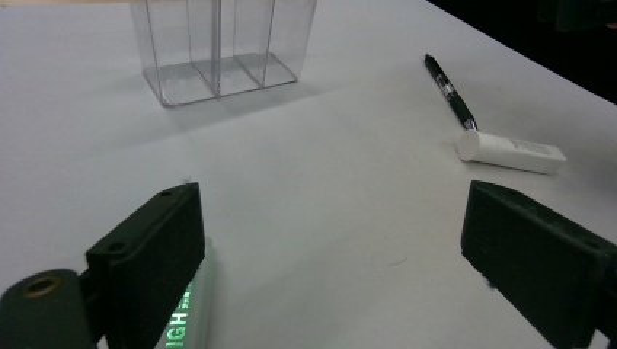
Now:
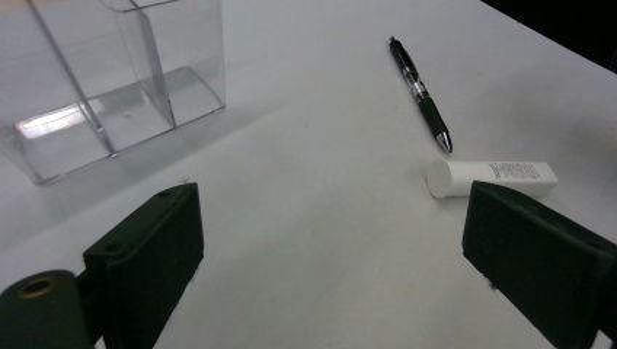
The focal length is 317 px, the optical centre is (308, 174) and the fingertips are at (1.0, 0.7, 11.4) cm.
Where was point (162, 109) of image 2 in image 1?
[254, 75]
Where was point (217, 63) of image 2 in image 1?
[299, 52]
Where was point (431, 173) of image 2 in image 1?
[461, 145]
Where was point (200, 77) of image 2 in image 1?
[280, 61]
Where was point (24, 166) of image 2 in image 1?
[158, 94]
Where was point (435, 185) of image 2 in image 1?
[465, 152]
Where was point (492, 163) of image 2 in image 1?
[512, 139]
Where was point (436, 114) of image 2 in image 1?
[464, 107]
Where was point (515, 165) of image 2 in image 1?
[531, 143]
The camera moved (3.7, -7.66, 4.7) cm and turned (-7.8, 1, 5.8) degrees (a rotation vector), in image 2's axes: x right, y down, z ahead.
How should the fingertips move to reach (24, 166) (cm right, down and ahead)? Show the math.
Match in image 1: (158, 94)
Lens distortion: small
Without the rotation = (158, 94) rotated by (7.8, -1, -5.8) degrees = (135, 62)
Disparity in x = 135 - 24 = 111 px
Pixels from centre = 135 - 308 = -173 px
Depth = (focal length * move right - pixels from centre * move ahead) / disparity = (317 * 3.7 - (-173) * 4.7) / 111 = (1172.9 - (-813.1)) / 111 = 1986 / 111 = 17.9 cm
Right of the camera ~ -16.3 cm
Down from the camera ~ -0.5 cm
Offset = (right, down, depth) - fingertips = (-16.3, -0.5, 17.9) - (1.0, 0.7, 11.4) = (-17.3, -1.2, 6.5) cm
Between the fingers? no
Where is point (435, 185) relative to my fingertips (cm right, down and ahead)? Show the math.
Match in image 1: (465, 152)
Lens distortion: small
Without the rotation = (465, 152) rotated by (7.8, -1, -5.8) degrees = (456, 93)
Disparity in y = 93 - 185 = -92 px
Pixels from centre = 93 - 174 = -81 px
Depth = (focal length * move down - pixels from centre * move ahead) / disparity = (317 * (-7.66) - (-81) * 4.7) / (-92) = (-2428.22 - (-380.7)) / (-92) = -2047.52 / (-92) = 22.3 cm
Right of the camera = (x - centre x) * depth / focal length = (435 - 308) * 22.3 / 317 = 8.9 cm
Down from the camera = (y - centre y) * depth / focal length = (185 - 174) * 22.3 / 317 = 0.8 cm
Offset = (right, down, depth) - fingertips = (8.9, 0.8, 22.3) - (1.0, 0.7, 11.4) = (7.9, 0.1, 10.9) cm
Between the fingers? no
